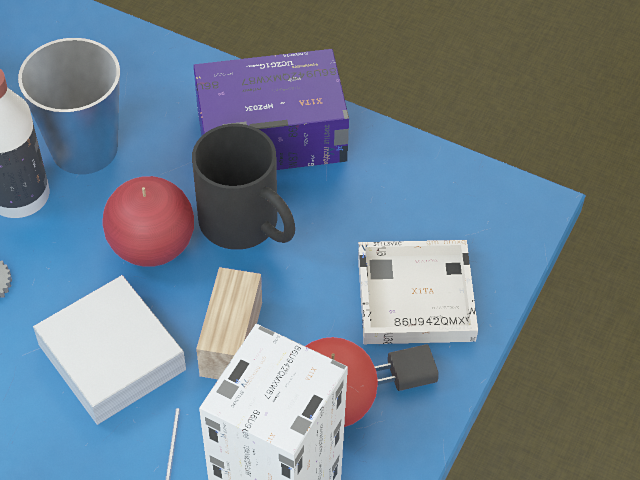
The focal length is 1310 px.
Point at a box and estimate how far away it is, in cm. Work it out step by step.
Position in the image: (279, 103)
Edge pixels: (199, 121), (345, 104)
Apparent size = sqrt((345 - 199)**2 + (121 - 104)**2) = 147 px
Actual size ~ 13.3 cm
Depth = focal length * actual size / apparent size = 1310 * 13.3 / 147 = 118.5 cm
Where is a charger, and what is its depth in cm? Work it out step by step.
Position in the image: (410, 368)
Edge pixels: (401, 350), (410, 387)
Apparent size = sqrt((410 - 401)**2 + (387 - 350)**2) = 38 px
Actual size ~ 3.2 cm
Depth = focal length * actual size / apparent size = 1310 * 3.2 / 38 = 110.3 cm
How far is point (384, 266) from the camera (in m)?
1.165
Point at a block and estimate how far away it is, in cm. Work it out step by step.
Position in the image: (228, 319)
Edge pixels: (214, 378), (244, 271)
Apparent size = sqrt((244 - 214)**2 + (378 - 271)**2) = 111 px
Actual size ~ 9.3 cm
Depth = focal length * actual size / apparent size = 1310 * 9.3 / 111 = 109.8 cm
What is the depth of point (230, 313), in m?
1.084
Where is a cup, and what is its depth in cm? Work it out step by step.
Position in the image: (73, 86)
Edge pixels: (69, 38), (69, 171)
Apparent size = 171 - 38 = 133 px
Actual size ~ 12.3 cm
Depth = focal length * actual size / apparent size = 1310 * 12.3 / 133 = 121.2 cm
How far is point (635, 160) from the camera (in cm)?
203.0
